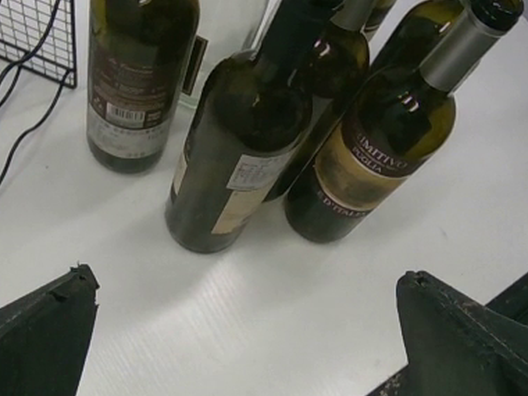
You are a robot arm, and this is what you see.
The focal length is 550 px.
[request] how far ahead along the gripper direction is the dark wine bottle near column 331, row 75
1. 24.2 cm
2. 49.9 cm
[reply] 1. 24.2 cm
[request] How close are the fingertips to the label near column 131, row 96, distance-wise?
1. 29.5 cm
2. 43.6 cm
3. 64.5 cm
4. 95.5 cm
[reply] 1. 29.5 cm
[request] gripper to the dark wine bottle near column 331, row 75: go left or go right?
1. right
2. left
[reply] 1. right
